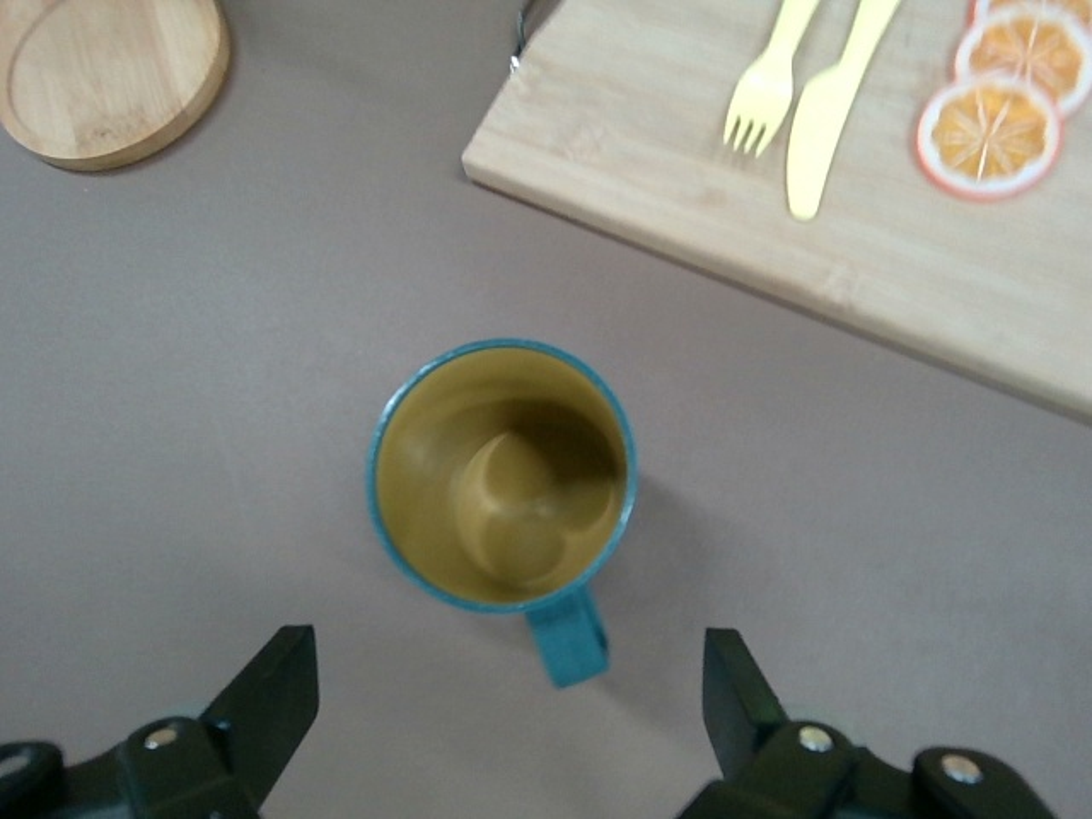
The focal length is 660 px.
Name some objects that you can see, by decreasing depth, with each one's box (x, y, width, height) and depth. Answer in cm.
1. wooden cutting board: [0, 0, 230, 171]; 36.9 cm
2. wooden cutting board: [462, 0, 630, 420]; 31.8 cm
3. yellow fork: [723, 0, 96, 157]; 30.4 cm
4. yellow knife: [787, 0, 114, 220]; 30.1 cm
5. orange slice: [956, 3, 136, 113]; 29.4 cm
6. blue mug: [365, 338, 273, 350]; 29.1 cm
7. orange slice: [918, 75, 143, 125]; 28.8 cm

